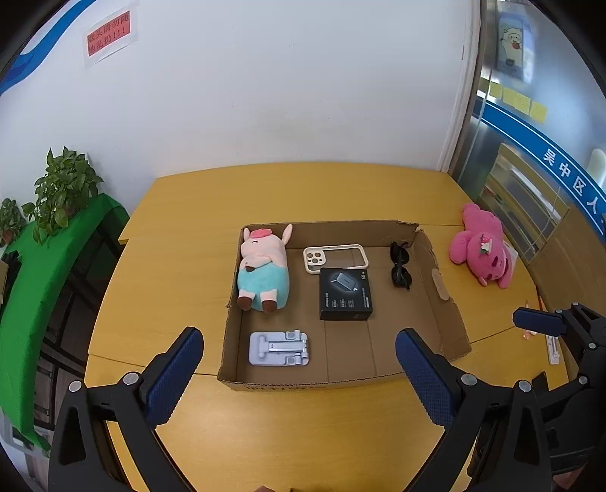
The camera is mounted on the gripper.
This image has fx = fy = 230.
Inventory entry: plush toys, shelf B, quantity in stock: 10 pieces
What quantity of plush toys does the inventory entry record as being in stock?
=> 10 pieces
Can you tell how much farther the camera is from pixel x=196, y=263 than from pixel x=416, y=428? A rough figure will do.
=> 10 in
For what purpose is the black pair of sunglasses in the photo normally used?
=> Shielding the eyes from sunlight
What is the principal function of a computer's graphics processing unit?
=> A graphics processing unit performs many calculations in parallel, chiefly to render images and video.
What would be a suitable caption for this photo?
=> Robot gripper above a tray of assorted items
which one is more distant the cardboard box @ x=443, y=298 or pixel x=419, y=106
=> pixel x=419, y=106
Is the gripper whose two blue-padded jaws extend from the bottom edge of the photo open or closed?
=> It is open.
